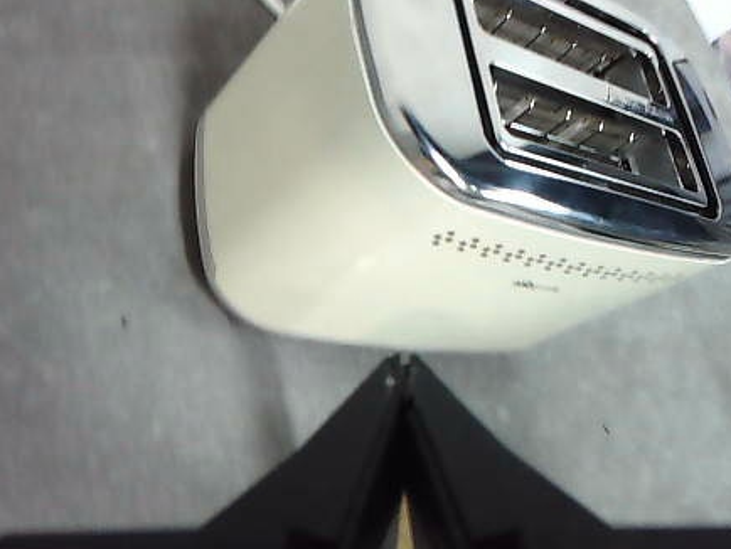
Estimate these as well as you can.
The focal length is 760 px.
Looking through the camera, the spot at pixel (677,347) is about 64.6 cm away.
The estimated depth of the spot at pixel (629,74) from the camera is 41.5 cm.
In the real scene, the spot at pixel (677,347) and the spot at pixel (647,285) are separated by 28.0 cm, point to point.
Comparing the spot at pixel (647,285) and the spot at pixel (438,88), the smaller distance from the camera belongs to the spot at pixel (438,88).
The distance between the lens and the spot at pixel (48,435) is 33.3 cm.
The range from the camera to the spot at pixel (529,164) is 29.3 cm.
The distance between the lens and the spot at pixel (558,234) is 30.9 cm.
